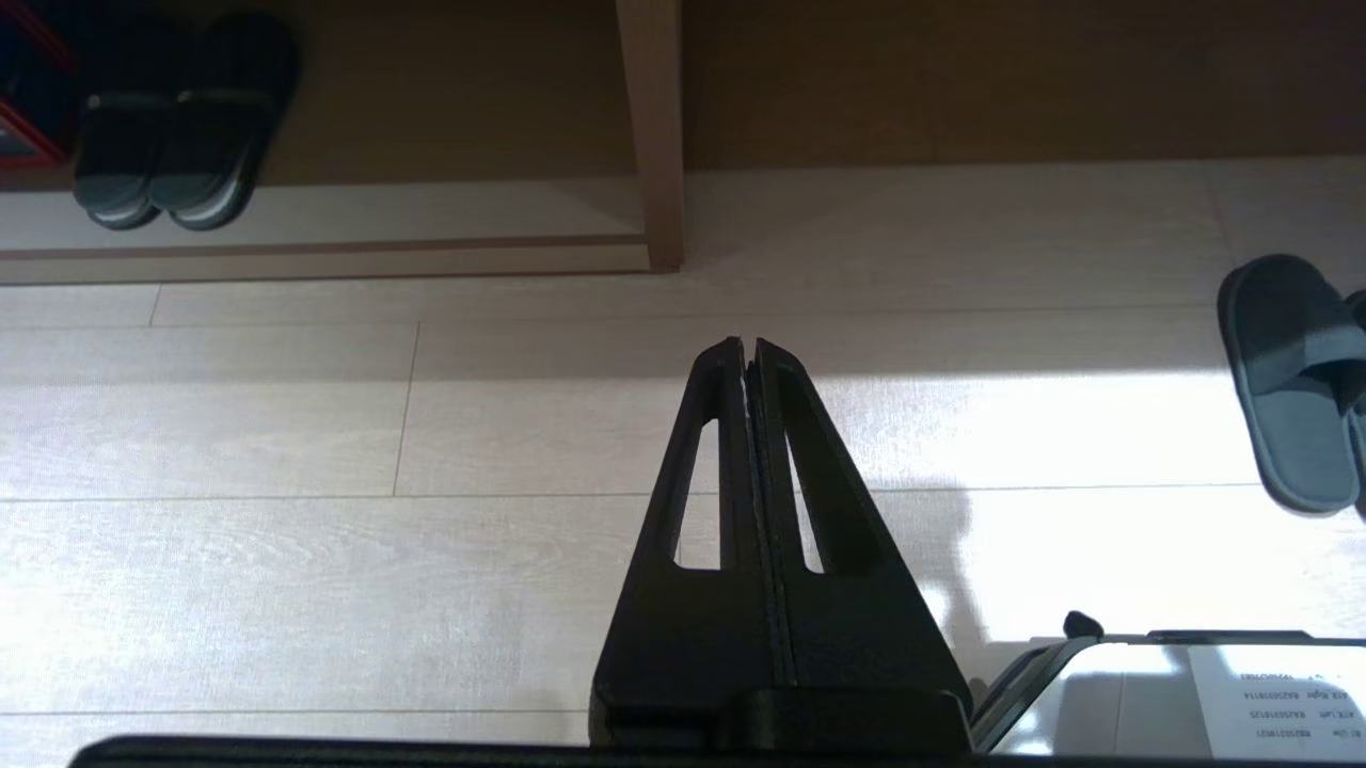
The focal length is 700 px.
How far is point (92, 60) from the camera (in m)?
0.76
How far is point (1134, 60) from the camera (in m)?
0.87
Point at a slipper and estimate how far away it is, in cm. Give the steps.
Position in the image: (243, 62)
Opposite edges: (176, 103), (270, 137)
Span in the image = √((270 - 176)² + (137 - 103)²) = 100 px
True span ≈ 10.1 cm
Depth = focal length × true span / span in the image = 700 × 10.1 / 100 = 70.7 cm
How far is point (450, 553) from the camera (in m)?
0.68
